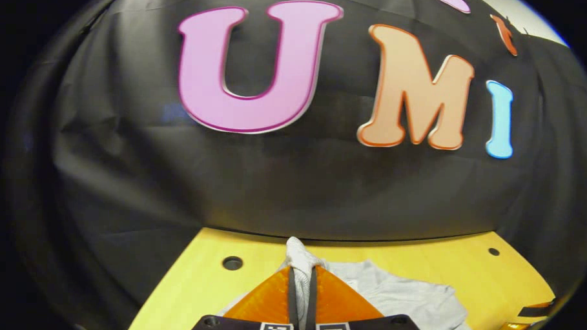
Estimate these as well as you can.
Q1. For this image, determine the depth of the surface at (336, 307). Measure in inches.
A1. approximately 3 in

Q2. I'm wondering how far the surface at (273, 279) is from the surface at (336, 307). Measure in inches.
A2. approximately 2 in

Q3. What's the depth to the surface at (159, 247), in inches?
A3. approximately 19 in

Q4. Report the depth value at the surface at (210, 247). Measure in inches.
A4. approximately 19 in

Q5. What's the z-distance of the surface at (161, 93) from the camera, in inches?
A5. approximately 13 in

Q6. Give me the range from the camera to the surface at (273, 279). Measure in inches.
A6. approximately 4 in

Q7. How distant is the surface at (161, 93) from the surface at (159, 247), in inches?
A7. approximately 19 in

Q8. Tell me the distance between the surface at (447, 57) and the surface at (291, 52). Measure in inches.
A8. approximately 14 in

